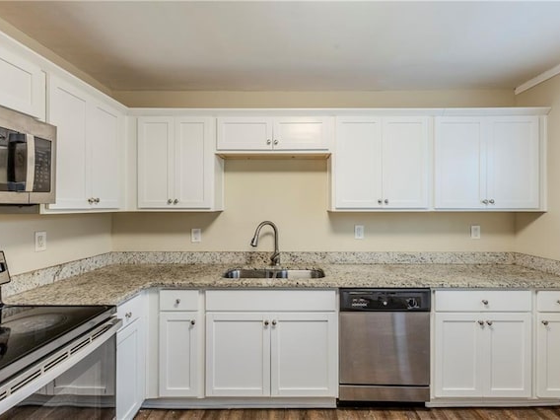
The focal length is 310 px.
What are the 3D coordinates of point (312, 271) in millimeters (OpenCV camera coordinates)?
(282, 534, 2654)

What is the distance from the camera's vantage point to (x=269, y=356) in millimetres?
2127

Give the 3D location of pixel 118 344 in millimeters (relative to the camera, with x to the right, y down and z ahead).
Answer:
(-940, 788, 1834)

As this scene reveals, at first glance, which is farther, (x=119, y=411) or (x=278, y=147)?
(x=278, y=147)

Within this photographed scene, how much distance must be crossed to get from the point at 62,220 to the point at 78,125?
0.70 meters

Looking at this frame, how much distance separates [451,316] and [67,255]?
2737 mm

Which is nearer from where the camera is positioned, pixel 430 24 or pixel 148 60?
pixel 430 24

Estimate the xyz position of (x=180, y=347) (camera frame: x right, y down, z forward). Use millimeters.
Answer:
(-682, 952, 2154)

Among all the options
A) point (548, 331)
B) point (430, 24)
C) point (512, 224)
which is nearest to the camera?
point (430, 24)

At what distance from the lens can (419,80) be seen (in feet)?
8.24

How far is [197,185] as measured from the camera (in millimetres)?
2495

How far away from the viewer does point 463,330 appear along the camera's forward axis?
2.08 m

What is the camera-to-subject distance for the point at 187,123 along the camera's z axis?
8.17 feet

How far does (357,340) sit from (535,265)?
1657mm

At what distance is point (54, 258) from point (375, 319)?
221cm

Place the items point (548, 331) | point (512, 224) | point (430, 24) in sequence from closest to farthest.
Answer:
point (430, 24), point (548, 331), point (512, 224)

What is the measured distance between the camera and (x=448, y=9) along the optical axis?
1.61 metres

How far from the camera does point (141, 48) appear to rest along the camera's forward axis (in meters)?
2.09

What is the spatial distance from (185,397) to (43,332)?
118cm

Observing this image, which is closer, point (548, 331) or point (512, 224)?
point (548, 331)

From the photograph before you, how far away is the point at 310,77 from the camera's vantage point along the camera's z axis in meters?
2.47

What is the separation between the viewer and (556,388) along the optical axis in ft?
6.69

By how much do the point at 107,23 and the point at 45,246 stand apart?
1.44 metres
